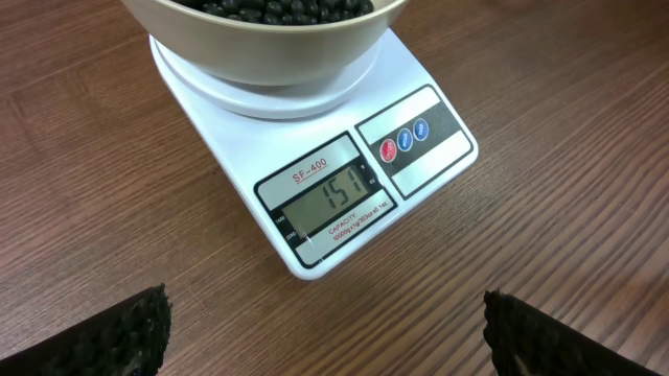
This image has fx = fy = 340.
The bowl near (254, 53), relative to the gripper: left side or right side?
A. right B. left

B. left

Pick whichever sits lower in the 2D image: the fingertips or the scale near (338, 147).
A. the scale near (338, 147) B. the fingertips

B. the fingertips

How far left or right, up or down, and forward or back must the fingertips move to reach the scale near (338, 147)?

0.002 m to the right, 0.004 m up and 0.124 m forward.

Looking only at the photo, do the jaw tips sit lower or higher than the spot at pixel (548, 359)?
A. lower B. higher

B. higher

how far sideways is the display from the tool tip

0.003 m to the right.

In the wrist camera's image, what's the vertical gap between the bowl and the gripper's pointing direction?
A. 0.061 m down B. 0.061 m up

B. 0.061 m up

